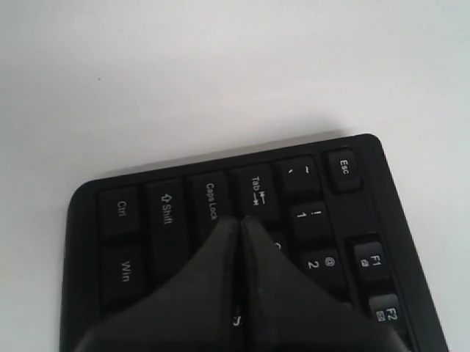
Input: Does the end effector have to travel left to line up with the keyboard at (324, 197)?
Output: no
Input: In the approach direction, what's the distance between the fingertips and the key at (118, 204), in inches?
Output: 1.4 inches
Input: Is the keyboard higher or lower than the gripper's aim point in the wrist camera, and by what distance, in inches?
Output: up 0.3 inches
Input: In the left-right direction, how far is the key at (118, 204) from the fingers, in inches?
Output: left 1.9 inches
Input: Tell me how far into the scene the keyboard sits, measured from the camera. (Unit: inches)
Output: 5.9 inches
